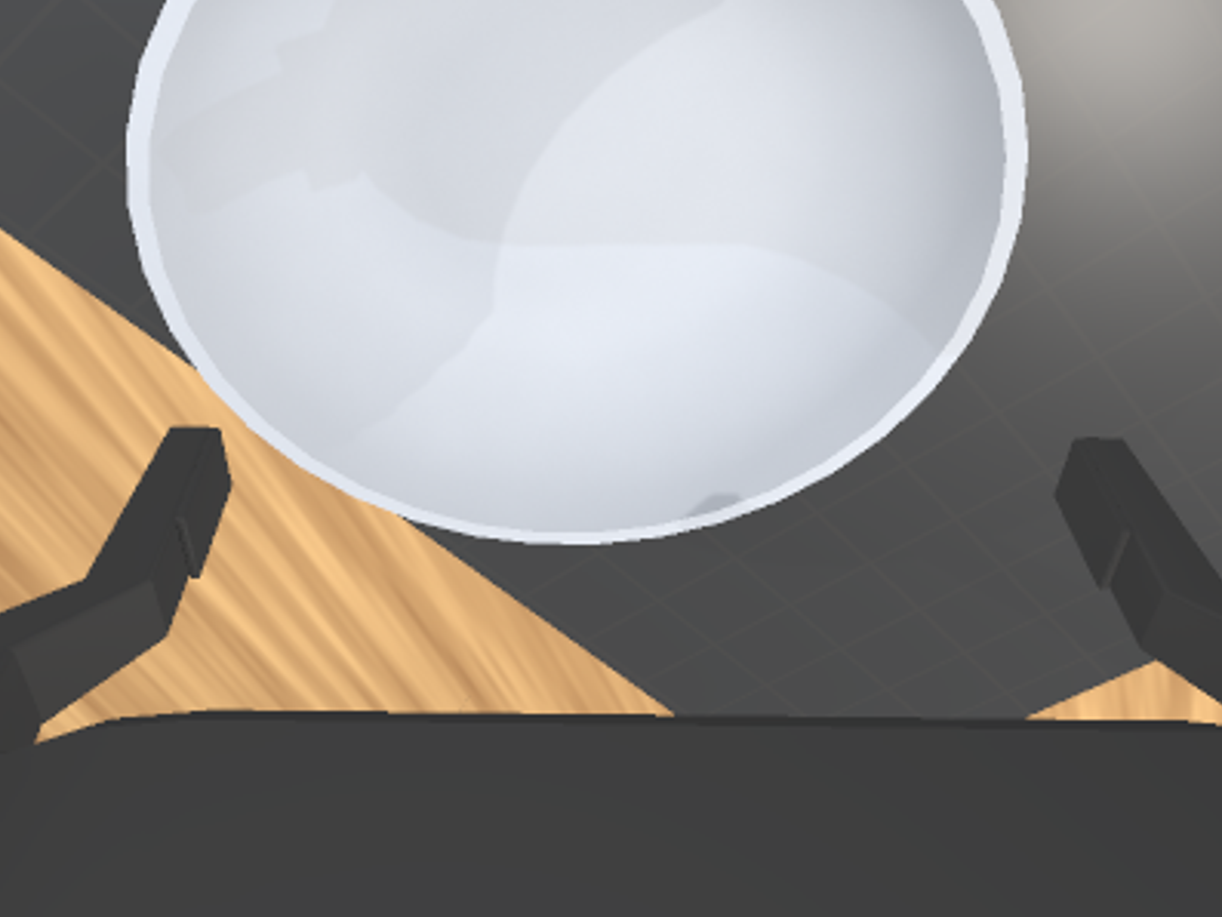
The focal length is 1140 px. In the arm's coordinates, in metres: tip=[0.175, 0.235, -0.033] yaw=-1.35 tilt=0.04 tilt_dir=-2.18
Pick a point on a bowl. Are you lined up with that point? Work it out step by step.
Bowl: at (577, 155)
Where the gripper would land: (619, 204)
Offset right in the image ≈ -0.007 m
Offset up in the image ≈ 0.009 m
Image right, in the arm's axes = (cos(yaw), sin(yaw)) = (cos(-1.35), sin(-1.35)) = (0.219, -0.976)
Image up, in the arm's axes = (-sin(yaw), cos(yaw)) = (0.976, 0.219)
Move = offset right × image right + offset up × image up = -0.007 × (0.219, -0.976) + 0.009 × (0.976, 0.219) = (0.007, 0.009) m
Target = tip + move = (0.175, 0.235) + (0.007, 0.009) = (0.182, 0.244) m
Distance to move = √(0.007² + 0.009²) = 0.011 m
Lined up (within 0.02 m)? 0.011 < 0.02, so yes
